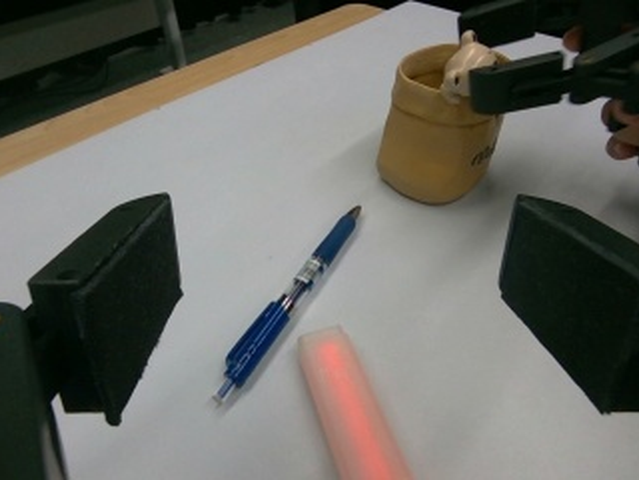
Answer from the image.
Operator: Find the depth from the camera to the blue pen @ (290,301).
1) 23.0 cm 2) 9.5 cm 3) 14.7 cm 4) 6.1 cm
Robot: 1) 23.0 cm
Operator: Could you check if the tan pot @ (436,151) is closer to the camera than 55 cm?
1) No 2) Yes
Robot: 2) Yes
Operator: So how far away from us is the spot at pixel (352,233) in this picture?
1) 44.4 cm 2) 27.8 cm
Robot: 2) 27.8 cm
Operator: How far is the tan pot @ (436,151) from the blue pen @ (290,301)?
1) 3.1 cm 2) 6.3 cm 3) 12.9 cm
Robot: 3) 12.9 cm
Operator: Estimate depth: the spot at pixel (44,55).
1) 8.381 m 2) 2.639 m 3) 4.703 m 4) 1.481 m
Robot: 4) 1.481 m
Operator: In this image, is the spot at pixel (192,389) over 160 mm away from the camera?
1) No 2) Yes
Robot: 2) Yes
